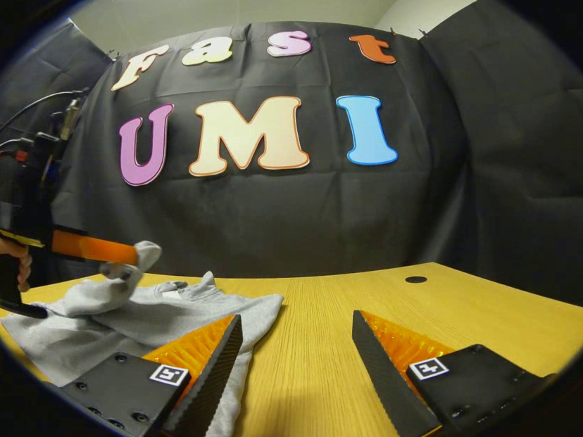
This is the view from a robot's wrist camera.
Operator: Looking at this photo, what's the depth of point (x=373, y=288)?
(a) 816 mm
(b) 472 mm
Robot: b
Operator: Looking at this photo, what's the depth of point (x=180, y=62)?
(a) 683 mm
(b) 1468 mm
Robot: a
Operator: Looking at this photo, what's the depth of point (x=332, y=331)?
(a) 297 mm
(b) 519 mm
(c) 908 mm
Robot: a
